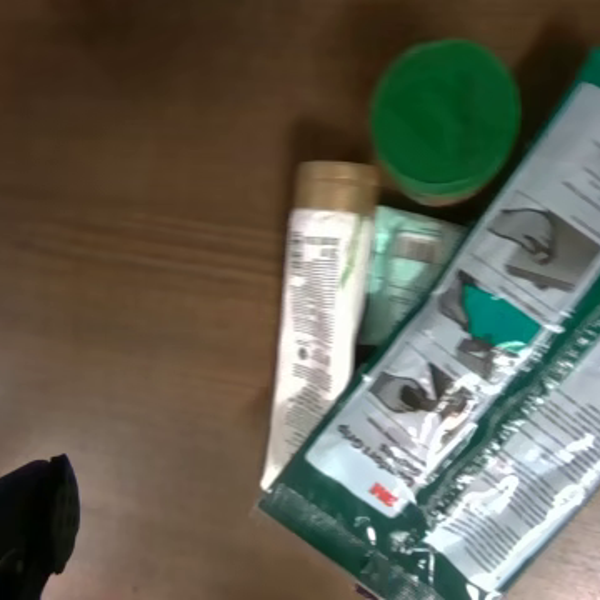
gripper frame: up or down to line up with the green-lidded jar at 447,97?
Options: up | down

up

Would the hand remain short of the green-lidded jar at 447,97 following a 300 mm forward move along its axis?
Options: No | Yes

No

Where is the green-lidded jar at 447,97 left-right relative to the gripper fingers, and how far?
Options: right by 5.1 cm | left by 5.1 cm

right by 5.1 cm

